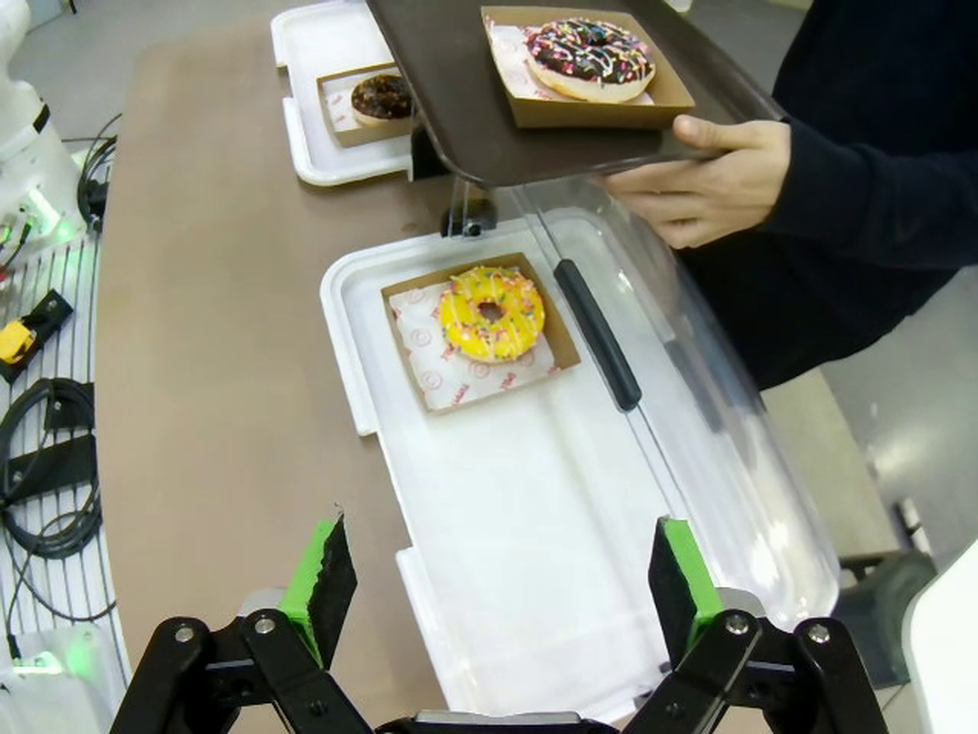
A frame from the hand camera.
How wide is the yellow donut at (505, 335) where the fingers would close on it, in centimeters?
9.3
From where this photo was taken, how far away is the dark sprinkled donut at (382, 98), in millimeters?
616
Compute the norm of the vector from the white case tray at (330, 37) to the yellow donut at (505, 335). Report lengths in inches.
23.4
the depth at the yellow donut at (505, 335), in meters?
0.482
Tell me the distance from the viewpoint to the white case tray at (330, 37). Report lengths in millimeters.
712
